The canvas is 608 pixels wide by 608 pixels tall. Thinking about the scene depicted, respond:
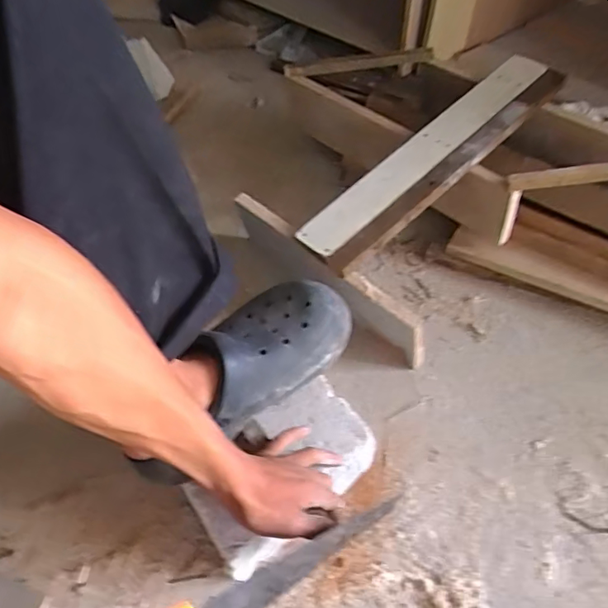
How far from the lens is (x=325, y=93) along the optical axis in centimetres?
97.0

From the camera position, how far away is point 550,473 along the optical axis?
0.645 meters

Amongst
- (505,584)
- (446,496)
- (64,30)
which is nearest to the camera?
(64,30)

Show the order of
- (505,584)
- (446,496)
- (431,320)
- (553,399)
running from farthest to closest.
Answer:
(431,320) → (553,399) → (446,496) → (505,584)

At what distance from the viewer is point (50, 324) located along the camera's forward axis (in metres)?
0.297

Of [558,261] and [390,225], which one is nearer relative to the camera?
[390,225]

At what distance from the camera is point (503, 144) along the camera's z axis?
2.863 feet

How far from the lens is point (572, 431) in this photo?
2.253 ft

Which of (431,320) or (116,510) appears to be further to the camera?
(431,320)

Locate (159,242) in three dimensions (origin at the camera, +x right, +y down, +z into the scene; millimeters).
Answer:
(-113, -48, 415)

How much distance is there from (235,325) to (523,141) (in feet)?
1.974

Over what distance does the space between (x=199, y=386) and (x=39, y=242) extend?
0.241m

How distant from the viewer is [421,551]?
0.584 m

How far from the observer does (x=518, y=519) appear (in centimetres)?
60.8

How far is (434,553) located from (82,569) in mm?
380

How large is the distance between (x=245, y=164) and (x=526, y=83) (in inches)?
24.69

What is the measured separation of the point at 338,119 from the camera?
985 millimetres

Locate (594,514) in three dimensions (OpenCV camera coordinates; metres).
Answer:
(0.335, 0.242, 0.614)

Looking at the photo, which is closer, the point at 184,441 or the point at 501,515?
the point at 184,441

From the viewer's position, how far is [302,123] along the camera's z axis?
3.521ft

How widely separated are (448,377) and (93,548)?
490 mm

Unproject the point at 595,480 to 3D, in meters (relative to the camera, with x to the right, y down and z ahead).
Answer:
(0.350, 0.212, 0.640)

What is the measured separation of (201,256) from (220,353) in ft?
0.359
